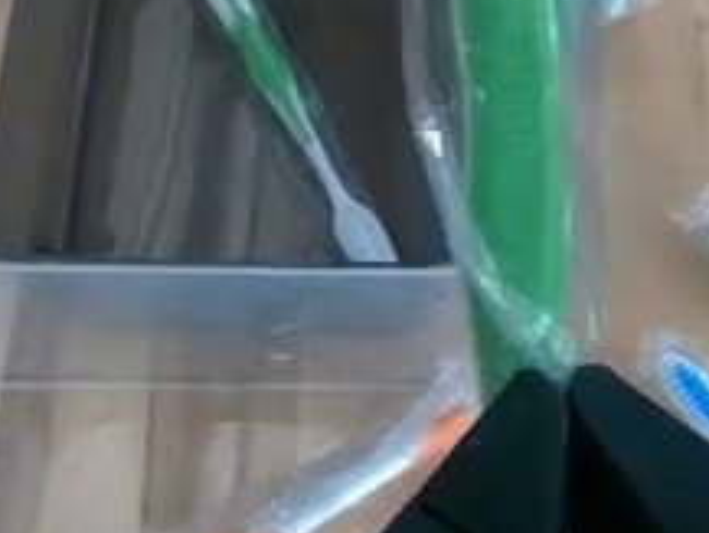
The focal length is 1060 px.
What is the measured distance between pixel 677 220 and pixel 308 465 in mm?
143

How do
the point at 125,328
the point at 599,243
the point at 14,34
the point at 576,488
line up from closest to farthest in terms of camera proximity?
1. the point at 576,488
2. the point at 125,328
3. the point at 599,243
4. the point at 14,34

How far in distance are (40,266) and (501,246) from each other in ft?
0.58

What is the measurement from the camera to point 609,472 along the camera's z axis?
79 millimetres

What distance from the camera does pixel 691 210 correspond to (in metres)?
0.34

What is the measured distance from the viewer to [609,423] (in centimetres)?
8.6

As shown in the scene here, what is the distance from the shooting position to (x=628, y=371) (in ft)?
1.05

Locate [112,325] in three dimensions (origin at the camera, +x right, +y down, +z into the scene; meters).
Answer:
(-0.066, 0.016, 0.305)

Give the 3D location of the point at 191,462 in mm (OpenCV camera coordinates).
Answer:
(-46, 56, 315)

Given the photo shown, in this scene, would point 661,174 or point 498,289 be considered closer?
point 498,289

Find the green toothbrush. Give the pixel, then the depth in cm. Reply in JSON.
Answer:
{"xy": [508, 93], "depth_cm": 9.7}

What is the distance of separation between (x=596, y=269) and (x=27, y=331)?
171mm

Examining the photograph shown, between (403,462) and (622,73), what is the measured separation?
15.9 cm

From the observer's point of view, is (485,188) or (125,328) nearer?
(485,188)

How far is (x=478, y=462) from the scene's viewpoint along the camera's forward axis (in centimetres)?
7.9

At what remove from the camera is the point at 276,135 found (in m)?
0.34

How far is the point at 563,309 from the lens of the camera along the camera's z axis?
98 millimetres

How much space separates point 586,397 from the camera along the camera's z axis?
0.09 metres
